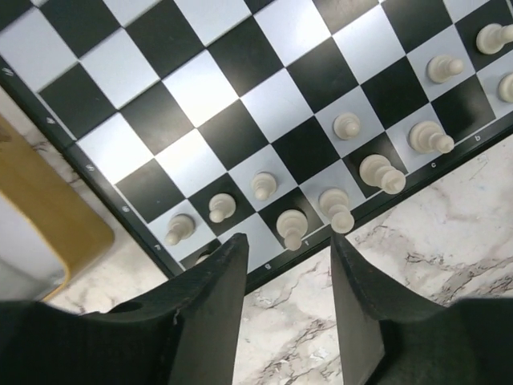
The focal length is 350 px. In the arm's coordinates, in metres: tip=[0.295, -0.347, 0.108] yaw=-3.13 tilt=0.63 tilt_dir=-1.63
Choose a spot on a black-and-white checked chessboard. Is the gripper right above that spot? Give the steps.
Black-and-white checked chessboard: pixel (185, 94)
Spot straight below the gripper: (286, 198)
Offset right in the image ≈ -0.058 m
Offset up in the image ≈ 0.063 m
Image right, in the arm's axes = (cos(yaw), sin(yaw)) = (cos(-3.13), sin(-3.13)) = (-1.000, -0.012)
Image up, in the arm's axes = (-sin(yaw), cos(yaw)) = (0.012, -1.000)
Move = offset right * image right + offset up * image up = -0.058 * (-1.000, -0.012) + 0.063 * (0.012, -1.000) = (0.059, -0.062) m
New position = tip + move = (0.295, -0.347) + (0.059, -0.062) = (0.354, -0.409) m
Distance to move = sqrt(0.059^2 + (-0.062)^2) = 0.086 m
Lined up (within 0.02 m)? 0.086 >= 0.02, so no
